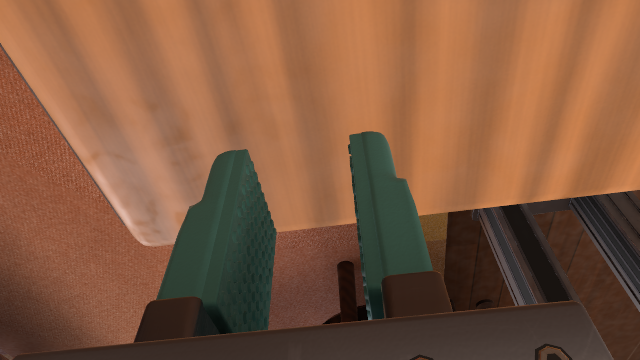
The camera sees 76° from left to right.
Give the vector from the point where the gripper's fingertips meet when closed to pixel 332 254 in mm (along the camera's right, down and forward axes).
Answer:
(52, 287, 1467)

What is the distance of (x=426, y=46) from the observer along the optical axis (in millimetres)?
234

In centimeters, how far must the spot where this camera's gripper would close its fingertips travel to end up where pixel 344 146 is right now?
15.1

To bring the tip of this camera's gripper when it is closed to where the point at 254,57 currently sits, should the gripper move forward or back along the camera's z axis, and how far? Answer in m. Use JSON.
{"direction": "forward", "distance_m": 0.105}

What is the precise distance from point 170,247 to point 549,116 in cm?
150.8

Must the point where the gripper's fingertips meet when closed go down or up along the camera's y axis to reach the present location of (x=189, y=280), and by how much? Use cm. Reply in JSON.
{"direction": "down", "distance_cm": 1.8}

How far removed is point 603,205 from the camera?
957 millimetres

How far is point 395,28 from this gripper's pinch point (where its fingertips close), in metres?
0.136

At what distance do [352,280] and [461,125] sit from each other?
136.2cm

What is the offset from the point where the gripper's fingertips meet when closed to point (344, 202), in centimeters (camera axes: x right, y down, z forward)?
(2.2, 1.5, 18.2)

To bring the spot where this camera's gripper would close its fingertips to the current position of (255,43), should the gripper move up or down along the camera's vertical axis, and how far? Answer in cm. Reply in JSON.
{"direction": "up", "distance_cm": 7.9}

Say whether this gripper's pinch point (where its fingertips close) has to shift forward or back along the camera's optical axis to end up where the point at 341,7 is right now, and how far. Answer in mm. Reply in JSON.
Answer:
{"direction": "forward", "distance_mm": 88}

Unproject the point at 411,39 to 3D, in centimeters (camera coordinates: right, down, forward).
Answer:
(5.1, -7.9, 23.1)

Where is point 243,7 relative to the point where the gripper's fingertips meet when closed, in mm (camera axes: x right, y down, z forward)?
(-37, -94, 87)

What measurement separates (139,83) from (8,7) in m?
0.072

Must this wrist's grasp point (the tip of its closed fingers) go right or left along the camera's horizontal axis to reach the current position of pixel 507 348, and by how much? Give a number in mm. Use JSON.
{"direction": "right", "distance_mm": 30}

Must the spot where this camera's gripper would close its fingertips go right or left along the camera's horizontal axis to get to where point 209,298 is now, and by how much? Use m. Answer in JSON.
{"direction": "left", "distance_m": 0.019}

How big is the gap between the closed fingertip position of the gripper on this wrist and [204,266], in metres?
0.051

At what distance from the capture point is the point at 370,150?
0.109 metres

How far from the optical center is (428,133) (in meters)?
0.273
